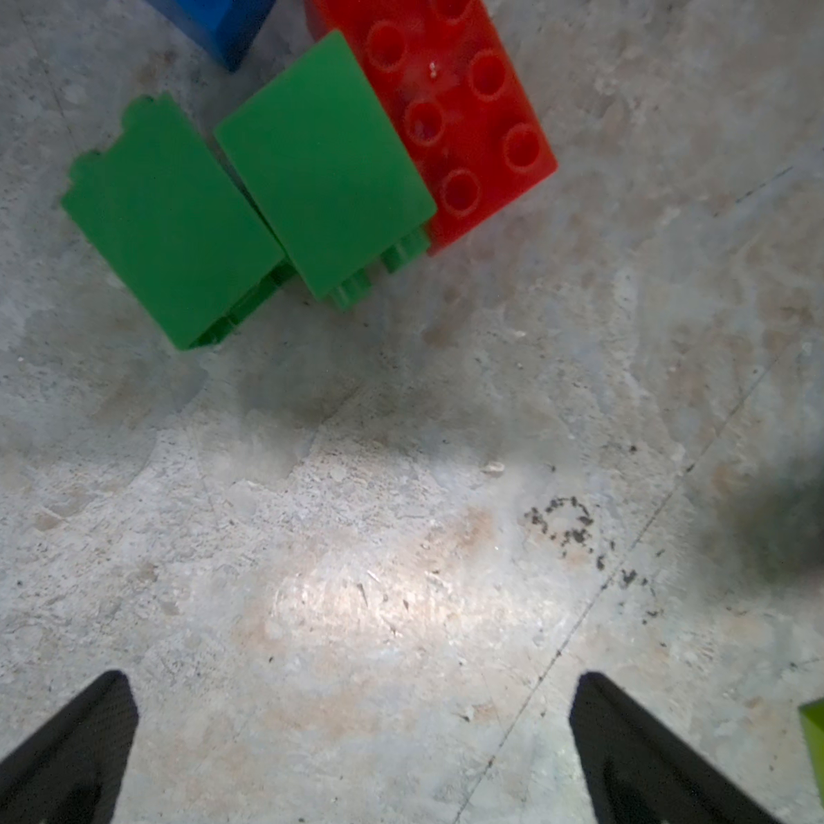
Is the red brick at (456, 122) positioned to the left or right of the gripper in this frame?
right
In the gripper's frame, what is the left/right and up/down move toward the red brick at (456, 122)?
24mm right, 97mm up
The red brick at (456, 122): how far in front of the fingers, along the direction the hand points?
62mm
